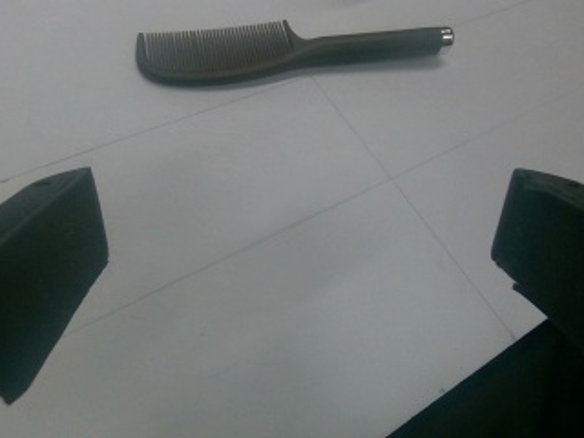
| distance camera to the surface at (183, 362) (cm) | 17 |
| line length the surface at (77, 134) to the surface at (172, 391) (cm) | 15 |
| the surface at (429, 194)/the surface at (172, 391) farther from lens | surface at (429, 194) |
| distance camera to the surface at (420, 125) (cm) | 26 |
